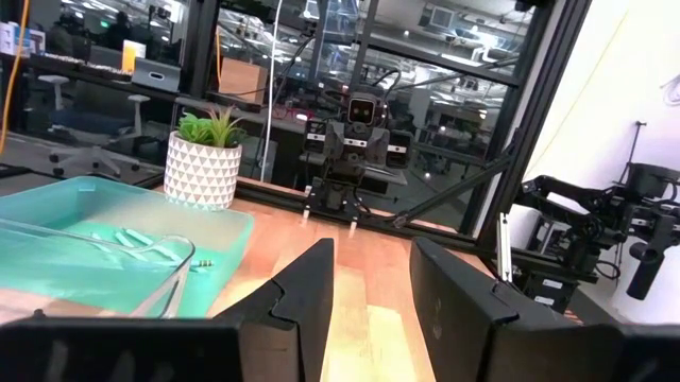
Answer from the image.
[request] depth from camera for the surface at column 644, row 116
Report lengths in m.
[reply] 2.82
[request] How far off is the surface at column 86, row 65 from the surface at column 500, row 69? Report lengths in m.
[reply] 3.40
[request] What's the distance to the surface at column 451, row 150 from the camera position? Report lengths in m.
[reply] 3.56
